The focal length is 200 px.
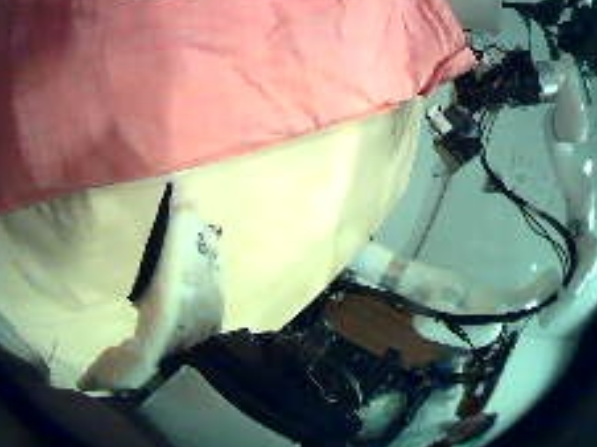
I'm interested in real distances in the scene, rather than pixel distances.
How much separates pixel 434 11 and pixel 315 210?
30.6 cm

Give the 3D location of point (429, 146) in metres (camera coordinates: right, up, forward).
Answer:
(0.724, 0.351, 0.928)

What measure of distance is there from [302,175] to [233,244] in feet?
0.282

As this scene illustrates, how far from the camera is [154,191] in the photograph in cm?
9.6

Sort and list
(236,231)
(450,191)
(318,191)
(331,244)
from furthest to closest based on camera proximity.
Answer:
(450,191)
(331,244)
(318,191)
(236,231)

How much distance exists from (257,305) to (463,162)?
14.70 inches

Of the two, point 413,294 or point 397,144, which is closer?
point 397,144

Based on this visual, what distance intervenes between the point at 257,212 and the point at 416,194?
1241mm

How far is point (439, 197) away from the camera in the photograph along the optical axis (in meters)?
1.067

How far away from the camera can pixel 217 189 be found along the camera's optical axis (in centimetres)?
12.6

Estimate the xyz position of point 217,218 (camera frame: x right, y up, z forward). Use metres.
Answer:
(-0.056, 0.001, 0.139)

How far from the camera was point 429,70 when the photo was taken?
0.576 feet

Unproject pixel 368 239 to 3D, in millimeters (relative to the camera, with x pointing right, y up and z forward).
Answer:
(176, -48, 522)

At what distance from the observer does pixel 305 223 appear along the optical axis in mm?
232

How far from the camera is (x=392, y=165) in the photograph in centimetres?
41.5

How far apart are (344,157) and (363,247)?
330mm

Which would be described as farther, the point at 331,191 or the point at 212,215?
the point at 331,191

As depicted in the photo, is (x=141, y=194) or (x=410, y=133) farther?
(x=410, y=133)

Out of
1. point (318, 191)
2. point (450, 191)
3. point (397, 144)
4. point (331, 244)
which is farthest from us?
point (450, 191)

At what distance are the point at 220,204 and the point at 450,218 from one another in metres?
1.374

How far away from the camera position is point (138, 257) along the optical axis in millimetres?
110

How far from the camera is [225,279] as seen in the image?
0.595 feet

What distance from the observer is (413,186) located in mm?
1127
